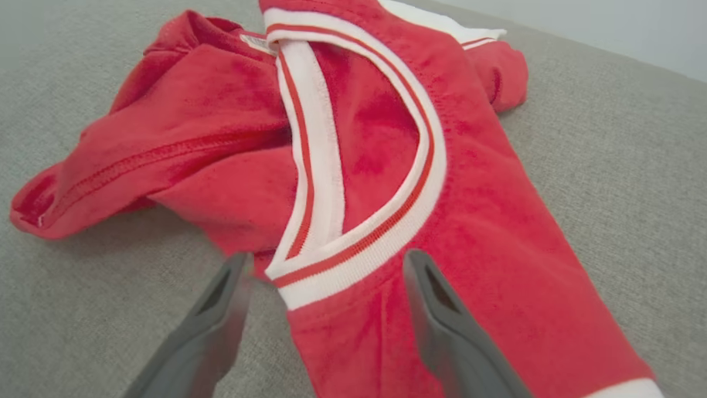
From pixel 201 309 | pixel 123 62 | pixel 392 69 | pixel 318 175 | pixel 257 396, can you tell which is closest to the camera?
pixel 201 309

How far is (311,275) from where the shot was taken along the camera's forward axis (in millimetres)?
135

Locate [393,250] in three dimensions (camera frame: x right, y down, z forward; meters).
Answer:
(0.015, 0.019, 0.142)

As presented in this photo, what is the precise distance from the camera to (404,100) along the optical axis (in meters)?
0.18

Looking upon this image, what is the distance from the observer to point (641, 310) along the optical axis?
6.07 inches

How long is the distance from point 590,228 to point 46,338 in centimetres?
25.8

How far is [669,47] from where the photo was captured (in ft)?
1.47

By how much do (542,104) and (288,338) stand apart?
8.45 inches

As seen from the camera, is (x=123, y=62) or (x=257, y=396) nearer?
(x=257, y=396)

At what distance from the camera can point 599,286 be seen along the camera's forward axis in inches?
6.35

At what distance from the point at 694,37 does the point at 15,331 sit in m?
0.64

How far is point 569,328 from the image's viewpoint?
0.12 metres

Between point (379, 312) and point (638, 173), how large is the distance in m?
0.17

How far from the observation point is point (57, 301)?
167mm

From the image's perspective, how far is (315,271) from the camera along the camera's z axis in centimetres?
13.5

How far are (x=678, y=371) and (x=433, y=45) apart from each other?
17.9 centimetres

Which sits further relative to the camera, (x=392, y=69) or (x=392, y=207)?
(x=392, y=69)

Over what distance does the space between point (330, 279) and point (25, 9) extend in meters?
0.47

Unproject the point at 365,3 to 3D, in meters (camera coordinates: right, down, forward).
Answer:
(0.006, -0.103, 0.216)

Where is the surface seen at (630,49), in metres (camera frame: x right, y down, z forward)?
(0.325, -0.174, 0.469)

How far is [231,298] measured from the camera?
3.52 inches

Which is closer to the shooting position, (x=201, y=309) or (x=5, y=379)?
(x=201, y=309)

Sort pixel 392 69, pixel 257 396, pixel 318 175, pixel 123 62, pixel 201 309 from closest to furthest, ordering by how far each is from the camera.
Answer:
pixel 201 309 → pixel 257 396 → pixel 318 175 → pixel 392 69 → pixel 123 62
